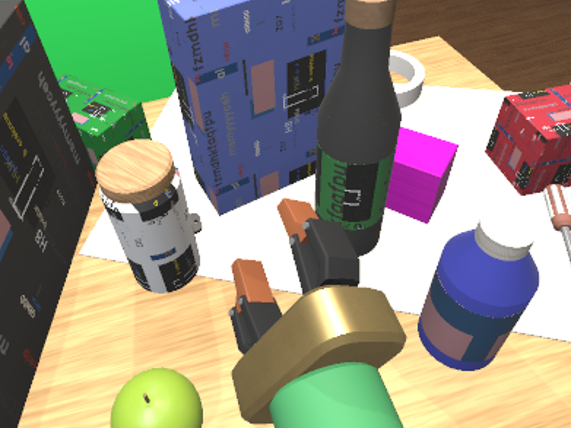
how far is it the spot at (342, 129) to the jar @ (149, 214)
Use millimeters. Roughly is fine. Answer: About 148 millimetres.
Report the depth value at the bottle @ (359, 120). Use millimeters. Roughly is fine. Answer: About 329 millimetres.
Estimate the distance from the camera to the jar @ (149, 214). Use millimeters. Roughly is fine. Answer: About 336 millimetres.
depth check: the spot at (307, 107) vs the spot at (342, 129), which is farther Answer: The spot at (307, 107).
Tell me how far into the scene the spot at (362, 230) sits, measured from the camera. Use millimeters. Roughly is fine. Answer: About 413 millimetres.
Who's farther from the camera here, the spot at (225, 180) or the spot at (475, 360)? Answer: The spot at (225, 180).
